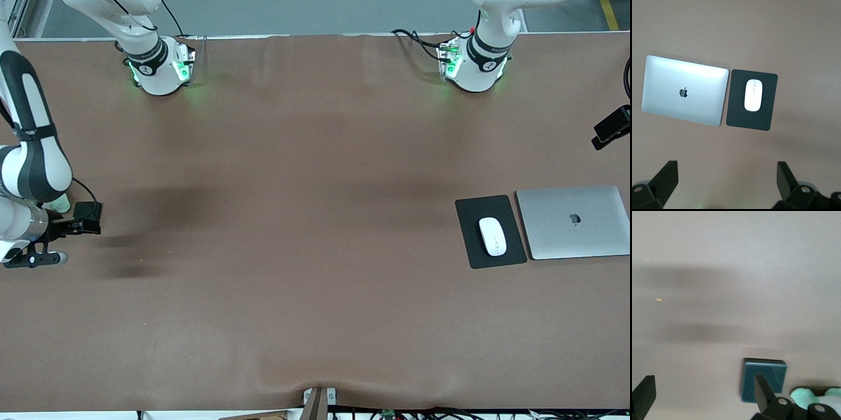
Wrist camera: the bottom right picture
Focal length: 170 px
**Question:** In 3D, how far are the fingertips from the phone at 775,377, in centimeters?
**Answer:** Approximately 17.4 centimeters

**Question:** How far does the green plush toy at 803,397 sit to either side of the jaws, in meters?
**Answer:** 0.160 meters right

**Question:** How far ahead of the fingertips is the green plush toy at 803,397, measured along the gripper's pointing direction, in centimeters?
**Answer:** Approximately 10.8 centimeters

